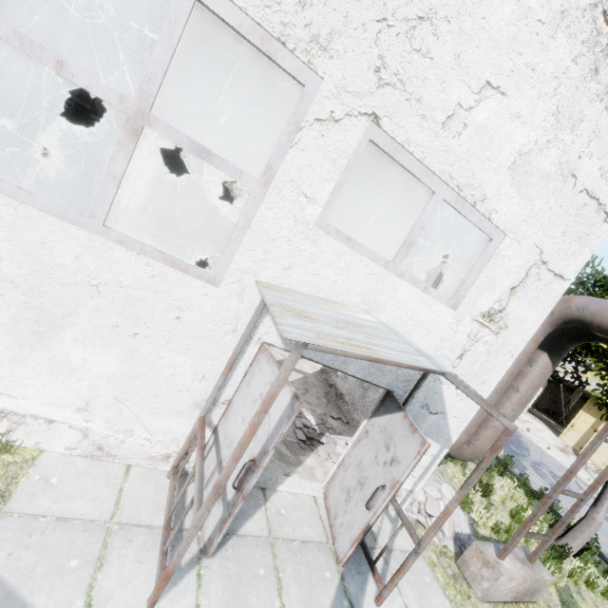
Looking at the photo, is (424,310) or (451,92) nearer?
(451,92)

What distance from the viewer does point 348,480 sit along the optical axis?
4820 millimetres

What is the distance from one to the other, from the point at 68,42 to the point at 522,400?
80.4 ft

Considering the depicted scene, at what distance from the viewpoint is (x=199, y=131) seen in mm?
18344

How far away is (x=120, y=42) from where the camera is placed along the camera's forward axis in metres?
12.4

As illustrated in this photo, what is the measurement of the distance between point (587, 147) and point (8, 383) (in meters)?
7.96

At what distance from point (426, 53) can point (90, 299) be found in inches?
177

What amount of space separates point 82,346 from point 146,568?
242 cm

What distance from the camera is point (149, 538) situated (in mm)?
3385

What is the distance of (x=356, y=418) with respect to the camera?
26.3 feet

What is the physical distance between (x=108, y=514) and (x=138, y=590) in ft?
2.77

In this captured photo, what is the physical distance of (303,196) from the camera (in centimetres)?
348

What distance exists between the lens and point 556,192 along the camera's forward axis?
175 inches

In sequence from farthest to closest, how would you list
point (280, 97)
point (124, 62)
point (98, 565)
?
point (124, 62)
point (280, 97)
point (98, 565)

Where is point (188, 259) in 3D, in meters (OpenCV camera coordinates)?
(-4.20, -1.61, 11.06)

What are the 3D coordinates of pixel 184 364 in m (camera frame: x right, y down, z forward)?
(-1.48, 0.75, 3.78)

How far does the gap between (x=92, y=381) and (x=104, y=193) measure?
212cm

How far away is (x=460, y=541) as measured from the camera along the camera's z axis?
6.16 m

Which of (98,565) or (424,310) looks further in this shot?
(424,310)

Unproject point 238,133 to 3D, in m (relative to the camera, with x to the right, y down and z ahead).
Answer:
(-3.53, -9.26, 16.50)

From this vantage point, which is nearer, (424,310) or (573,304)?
(424,310)

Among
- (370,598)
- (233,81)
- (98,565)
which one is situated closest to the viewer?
(98,565)

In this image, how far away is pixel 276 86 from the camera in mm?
8484
